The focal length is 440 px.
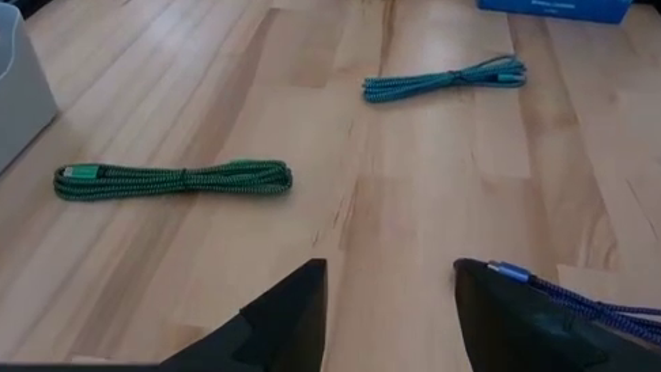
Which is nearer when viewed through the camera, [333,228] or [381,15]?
[333,228]

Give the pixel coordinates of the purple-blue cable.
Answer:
(614,319)

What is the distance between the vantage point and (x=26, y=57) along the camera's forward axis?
35.1cm

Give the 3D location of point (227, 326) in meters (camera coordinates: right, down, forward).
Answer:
(-0.016, 0.023, 0.070)

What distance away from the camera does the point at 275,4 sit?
547 millimetres

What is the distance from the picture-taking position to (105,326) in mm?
257

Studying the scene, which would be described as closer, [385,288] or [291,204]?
[385,288]

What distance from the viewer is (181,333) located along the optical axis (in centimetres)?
25.4

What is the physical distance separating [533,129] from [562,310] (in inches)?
13.61

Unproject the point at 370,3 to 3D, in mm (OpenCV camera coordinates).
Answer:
(51, -226, 554)

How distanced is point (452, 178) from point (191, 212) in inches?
7.72

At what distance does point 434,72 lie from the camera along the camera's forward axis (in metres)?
0.44

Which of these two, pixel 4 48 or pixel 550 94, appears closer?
pixel 4 48

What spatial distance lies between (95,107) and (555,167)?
0.40 metres

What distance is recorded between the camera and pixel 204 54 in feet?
1.52

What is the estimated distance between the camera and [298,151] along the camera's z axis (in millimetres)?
361

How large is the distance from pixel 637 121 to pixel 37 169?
51.0cm

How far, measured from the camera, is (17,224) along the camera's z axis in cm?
31.0
